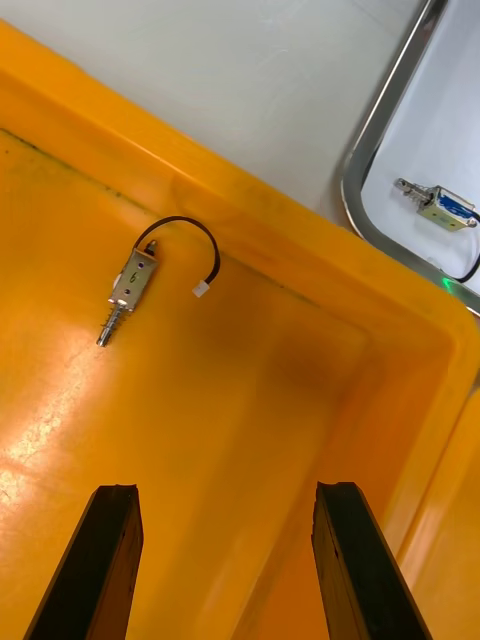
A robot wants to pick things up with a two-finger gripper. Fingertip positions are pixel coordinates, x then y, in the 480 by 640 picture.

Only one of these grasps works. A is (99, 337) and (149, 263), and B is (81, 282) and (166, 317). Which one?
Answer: B

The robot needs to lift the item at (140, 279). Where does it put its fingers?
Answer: [[91, 284], [155, 315]]

